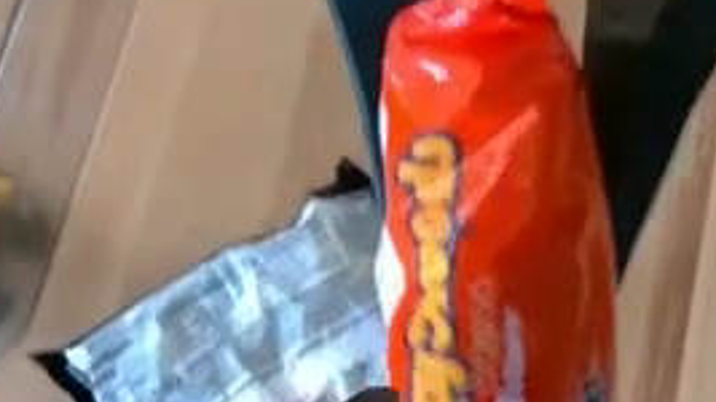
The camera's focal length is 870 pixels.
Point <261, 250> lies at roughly 328 millimetres from the camera.
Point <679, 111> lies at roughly 147 millimetres from the camera.
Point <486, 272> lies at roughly 113 millimetres from the camera.
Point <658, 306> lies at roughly 331 millimetres from the camera.
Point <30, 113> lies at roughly 389 millimetres from the camera.
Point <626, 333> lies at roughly 329 millimetres from the camera.
